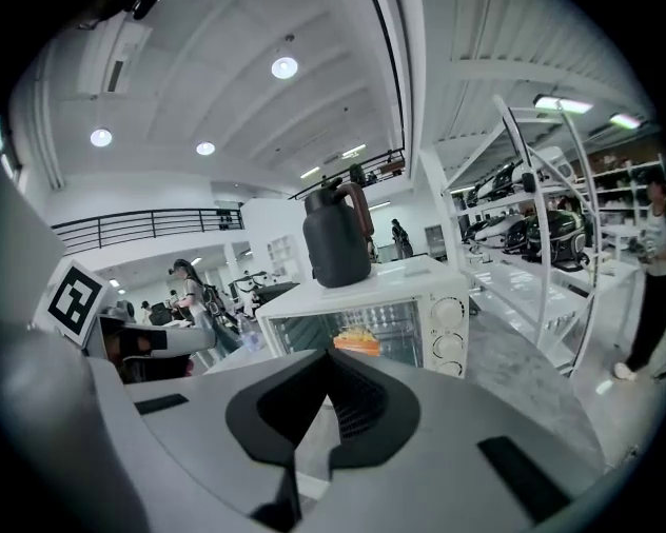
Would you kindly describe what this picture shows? A gripper faces a white countertop oven with a dark jug on top and some food visible at its front, in a bright, high-ceilinged room with shelving on the right and people in the background.
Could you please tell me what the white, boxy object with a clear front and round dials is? It is a toaster oven.
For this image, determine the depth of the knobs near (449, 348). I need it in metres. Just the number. 0.21
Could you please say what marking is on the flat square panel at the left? A black and white blocky square marker
